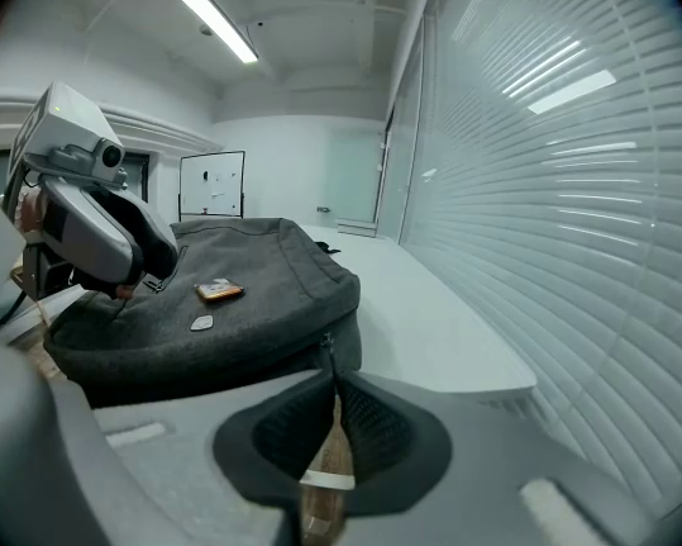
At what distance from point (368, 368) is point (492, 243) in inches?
13.34

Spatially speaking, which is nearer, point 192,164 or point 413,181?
point 413,181

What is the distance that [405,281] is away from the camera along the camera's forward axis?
411mm

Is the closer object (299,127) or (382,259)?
(382,259)

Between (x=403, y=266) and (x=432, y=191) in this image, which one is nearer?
(x=403, y=266)

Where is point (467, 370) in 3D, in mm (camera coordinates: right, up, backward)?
(130, -100, -162)

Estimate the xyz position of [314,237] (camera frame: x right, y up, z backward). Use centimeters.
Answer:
(-11.5, 15.4, -81.6)

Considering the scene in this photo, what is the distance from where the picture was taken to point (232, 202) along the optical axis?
237.9 centimetres

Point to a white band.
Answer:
(329, 479)

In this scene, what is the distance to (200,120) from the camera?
2344 millimetres

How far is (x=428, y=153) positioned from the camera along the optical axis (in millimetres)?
677

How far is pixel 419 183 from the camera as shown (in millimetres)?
777

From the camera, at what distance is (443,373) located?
0.160 meters

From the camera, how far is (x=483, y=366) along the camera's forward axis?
167 mm

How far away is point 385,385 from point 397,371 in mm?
88

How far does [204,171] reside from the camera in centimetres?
226.3

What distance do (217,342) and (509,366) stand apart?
0.913 ft

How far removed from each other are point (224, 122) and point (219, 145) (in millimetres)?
460
